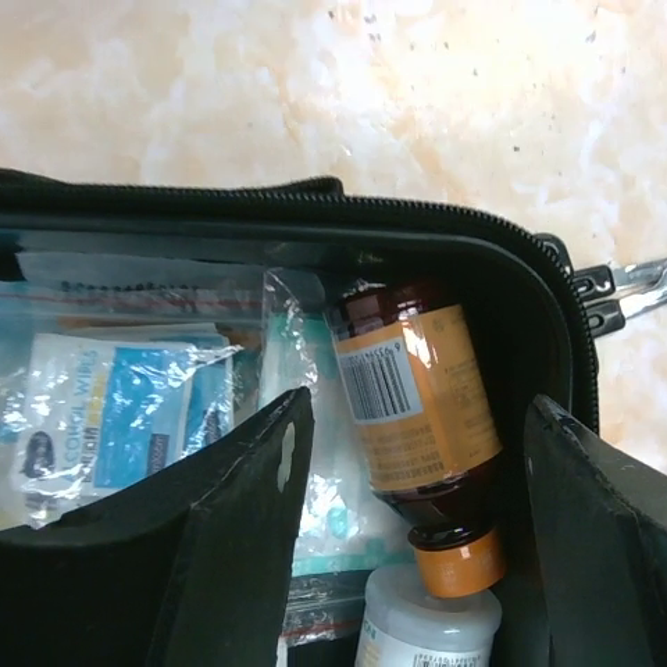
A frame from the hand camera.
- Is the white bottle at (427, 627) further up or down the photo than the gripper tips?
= down
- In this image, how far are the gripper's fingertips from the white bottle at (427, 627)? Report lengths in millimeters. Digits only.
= 77
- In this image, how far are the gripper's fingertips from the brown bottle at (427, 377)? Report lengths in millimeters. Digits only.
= 28
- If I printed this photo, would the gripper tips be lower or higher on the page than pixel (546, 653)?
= higher
